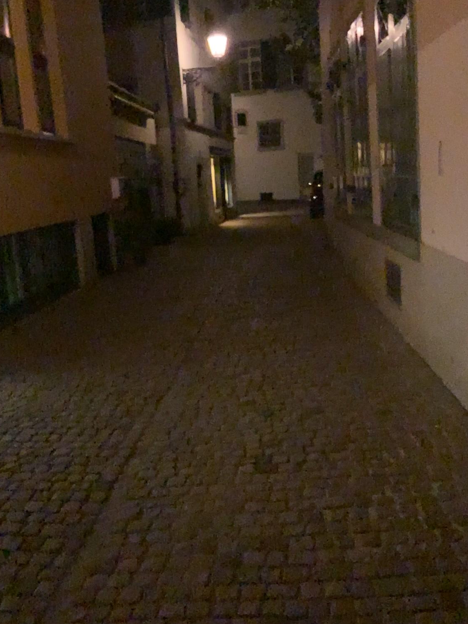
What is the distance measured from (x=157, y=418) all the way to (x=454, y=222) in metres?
2.15

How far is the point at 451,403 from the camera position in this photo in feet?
13.4

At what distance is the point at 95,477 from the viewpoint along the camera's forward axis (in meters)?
3.51

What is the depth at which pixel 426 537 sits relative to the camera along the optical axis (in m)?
2.70

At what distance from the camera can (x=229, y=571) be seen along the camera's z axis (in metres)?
2.61

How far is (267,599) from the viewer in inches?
95.2

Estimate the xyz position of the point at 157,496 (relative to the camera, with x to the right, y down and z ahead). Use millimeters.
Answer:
(-367, 890, 3267)

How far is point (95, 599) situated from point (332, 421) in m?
1.87

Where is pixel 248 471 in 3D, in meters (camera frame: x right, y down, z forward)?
(0.07, 0.81, 3.45)

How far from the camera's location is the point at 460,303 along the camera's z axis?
3850 millimetres

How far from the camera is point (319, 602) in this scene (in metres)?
2.37

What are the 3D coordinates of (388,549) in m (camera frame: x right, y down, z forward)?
(0.60, 0.92, 2.64)

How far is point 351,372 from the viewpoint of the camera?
15.9ft

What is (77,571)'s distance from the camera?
2709 mm
